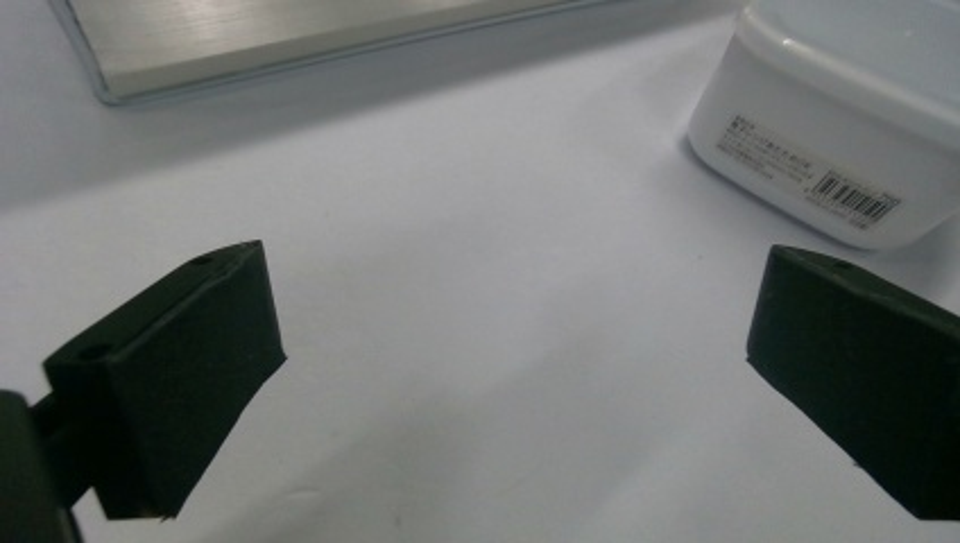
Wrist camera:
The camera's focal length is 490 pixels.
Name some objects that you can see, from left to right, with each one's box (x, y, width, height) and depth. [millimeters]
- silver metal tray: [52, 0, 553, 104], 202 mm
- white plastic container: [688, 0, 272, 249], 179 mm

